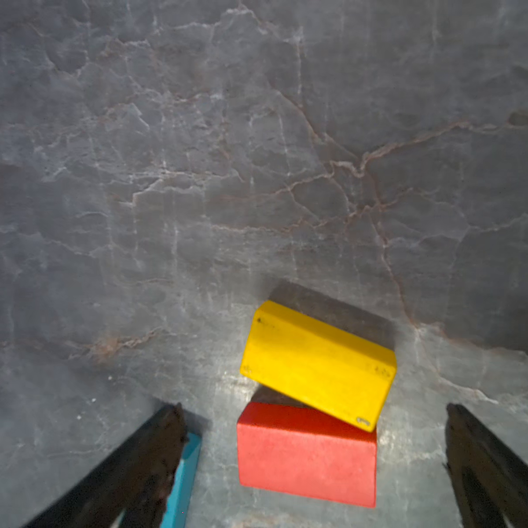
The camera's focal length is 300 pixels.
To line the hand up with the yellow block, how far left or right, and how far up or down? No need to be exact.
2 mm to the right and 1 mm up
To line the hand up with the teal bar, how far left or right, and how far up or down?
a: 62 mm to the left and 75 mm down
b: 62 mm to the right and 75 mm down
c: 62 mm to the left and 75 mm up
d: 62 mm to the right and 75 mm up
a
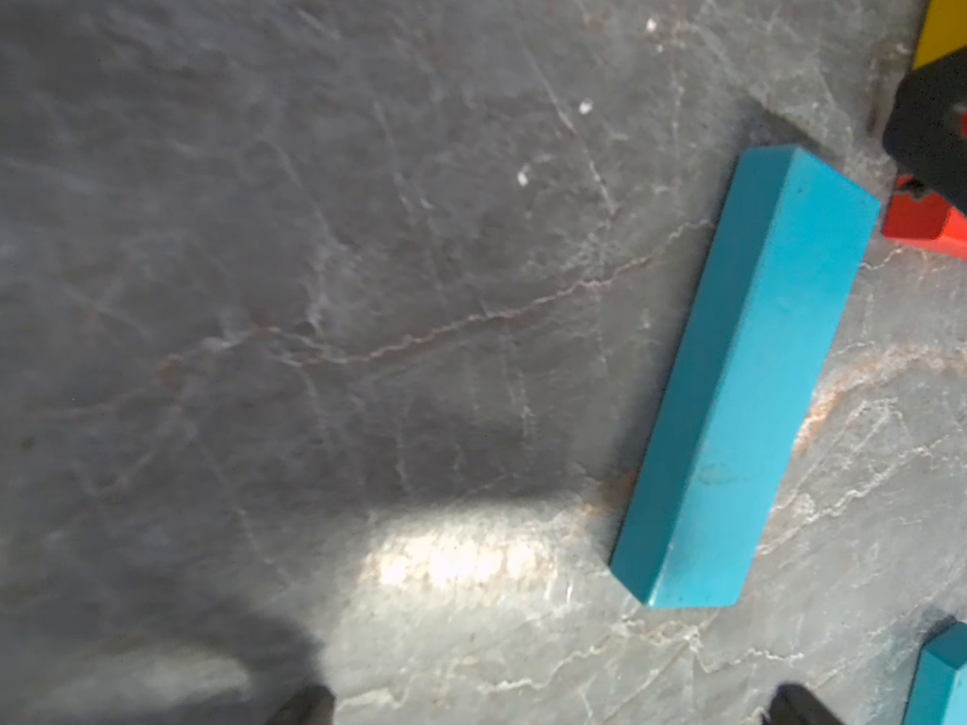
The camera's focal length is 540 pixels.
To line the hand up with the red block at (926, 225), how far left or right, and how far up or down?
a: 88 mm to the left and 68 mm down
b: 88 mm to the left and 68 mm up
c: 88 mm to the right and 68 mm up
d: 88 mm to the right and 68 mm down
c
